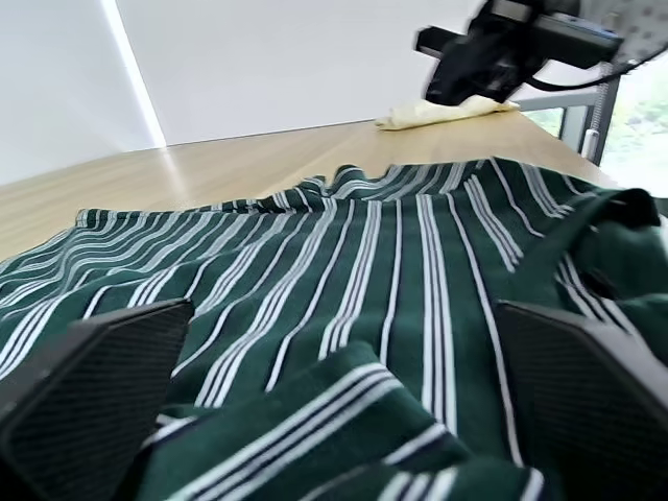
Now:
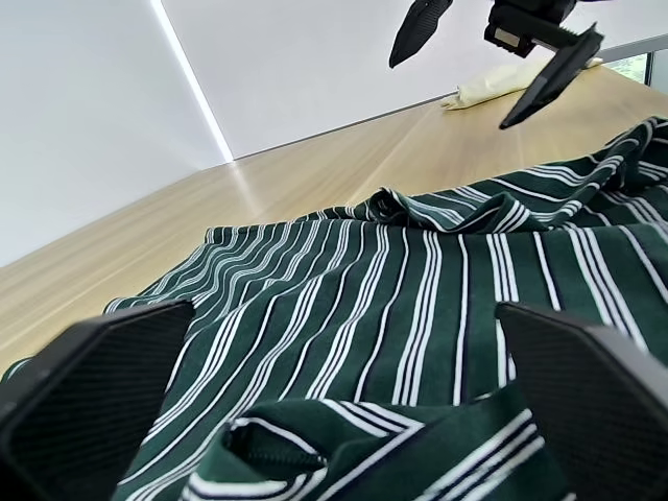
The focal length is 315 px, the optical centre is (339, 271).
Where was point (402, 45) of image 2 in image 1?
moved
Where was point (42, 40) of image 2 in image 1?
out of view
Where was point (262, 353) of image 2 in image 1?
hidden
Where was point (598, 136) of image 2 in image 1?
hidden
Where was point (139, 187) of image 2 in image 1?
[43, 160]
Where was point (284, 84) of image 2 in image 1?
[227, 77]
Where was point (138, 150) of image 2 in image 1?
[48, 120]
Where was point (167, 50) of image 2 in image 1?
[101, 20]
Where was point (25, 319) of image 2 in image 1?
out of view
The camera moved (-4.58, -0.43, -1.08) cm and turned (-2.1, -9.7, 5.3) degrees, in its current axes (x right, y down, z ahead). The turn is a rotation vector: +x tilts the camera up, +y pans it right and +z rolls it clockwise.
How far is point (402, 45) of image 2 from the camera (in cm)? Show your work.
In image 1: it moved, so can't triangulate
Estimated depth ≈ 28.3 cm
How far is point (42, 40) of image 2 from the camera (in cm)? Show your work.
In image 1: out of view, so can't triangulate
Estimated depth ≈ 60.0 cm
